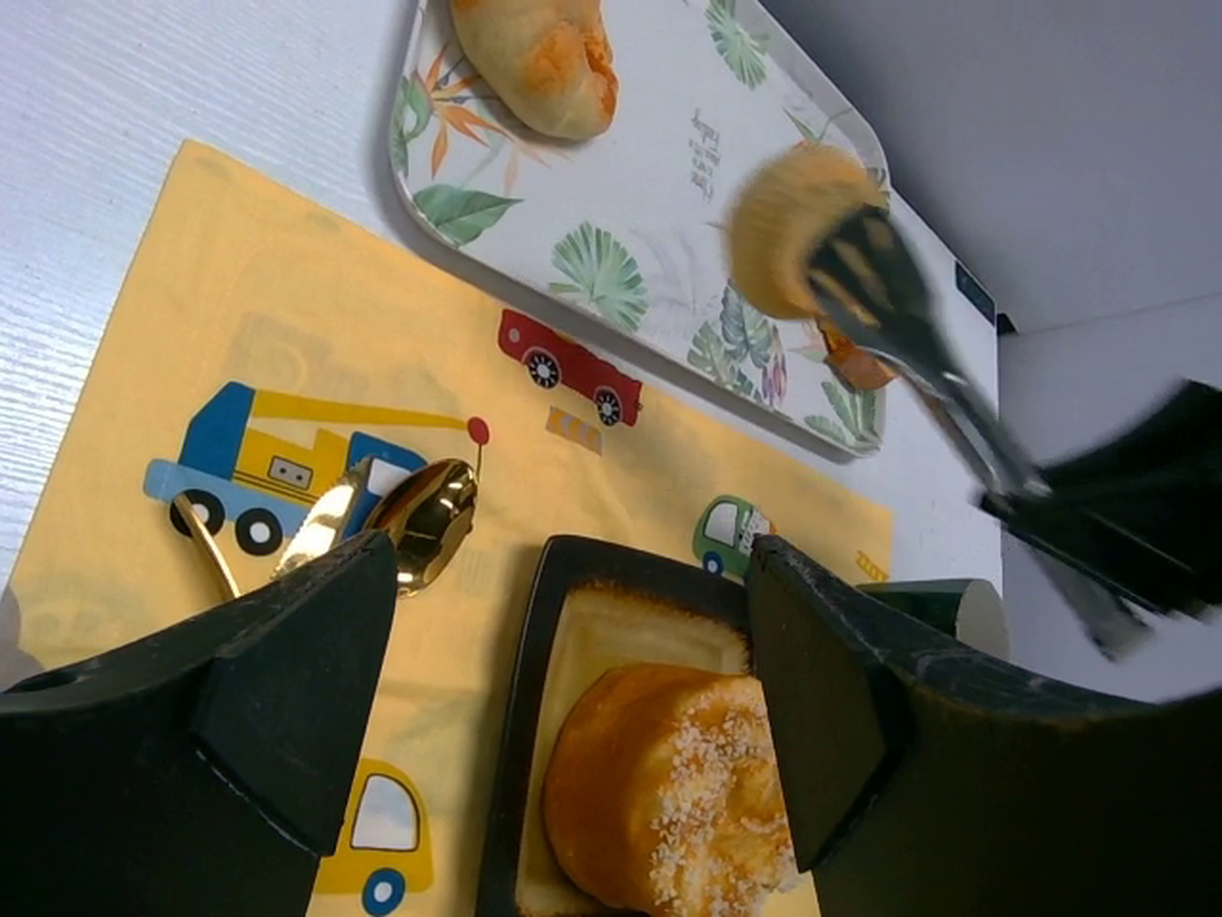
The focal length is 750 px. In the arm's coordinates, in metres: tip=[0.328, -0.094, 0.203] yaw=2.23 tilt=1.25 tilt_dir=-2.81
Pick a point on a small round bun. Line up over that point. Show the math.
Small round bun: at (791, 205)
Going straight down, the gripper lands at: (238, 591)
Gap right in the image: about 0.138 m
Gap up in the image: about 0.151 m
Image right, in the arm's axes = (cos(yaw), sin(yaw)) = (cos(2.23), sin(2.23)) = (-0.612, 0.790)
Image up, in the arm's axes = (-sin(yaw), cos(yaw)) = (-0.790, -0.612)
Move = gap right * image right + gap up * image up = 0.138 * (-0.612, 0.790) + 0.151 * (-0.790, -0.612) = (-0.204, 0.017) m
Goal = tip + move = (0.328, -0.094) + (-0.204, 0.017) = (0.124, -0.077) m
Length of the move = sqrt((-0.204)^2 + 0.017^2) = 0.205 m
Lined up before the move (within 0.02 m)? 0.205 >= 0.02, so no
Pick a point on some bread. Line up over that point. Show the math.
Bread: at (541, 52)
Going straight down, the gripper lands at: (238, 591)
Gap right in the image: about 0.090 m
Gap up in the image: about 0.260 m
Image right, in the arm's axes = (cos(yaw), sin(yaw)) = (cos(2.23), sin(2.23)) = (-0.612, 0.790)
Image up, in the arm's axes = (-sin(yaw), cos(yaw)) = (-0.790, -0.612)
Move = gap right * image right + gap up * image up = 0.090 * (-0.612, 0.790) + 0.260 * (-0.790, -0.612) = (-0.260, -0.088) m
Goal = tip + move = (0.328, -0.094) + (-0.260, -0.088) = (0.068, -0.182) m
Length of the move = sqrt((-0.260)^2 + (-0.088)^2) = 0.274 m
Lined up before the move (within 0.02 m)? 0.274 >= 0.02, so no
